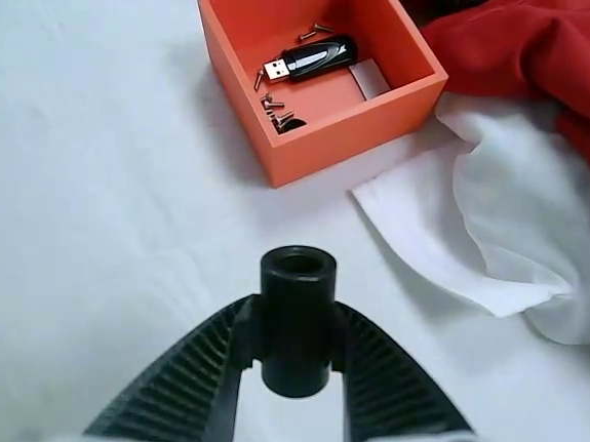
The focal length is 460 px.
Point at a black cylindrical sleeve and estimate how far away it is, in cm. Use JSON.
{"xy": [299, 282], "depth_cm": 11.9}
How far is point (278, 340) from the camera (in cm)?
12.8
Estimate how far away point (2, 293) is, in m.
0.245
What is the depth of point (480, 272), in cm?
25.4
